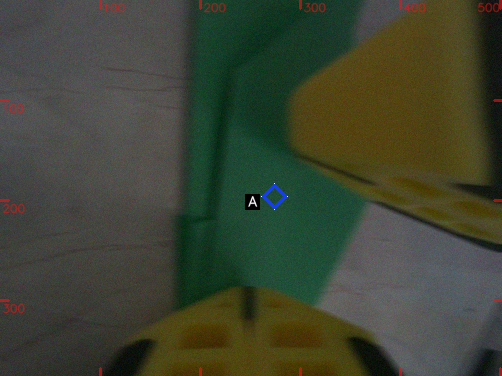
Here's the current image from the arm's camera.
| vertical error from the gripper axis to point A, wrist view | 25mm up |
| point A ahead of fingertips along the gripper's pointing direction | 24mm |
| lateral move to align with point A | 9mm to the right |
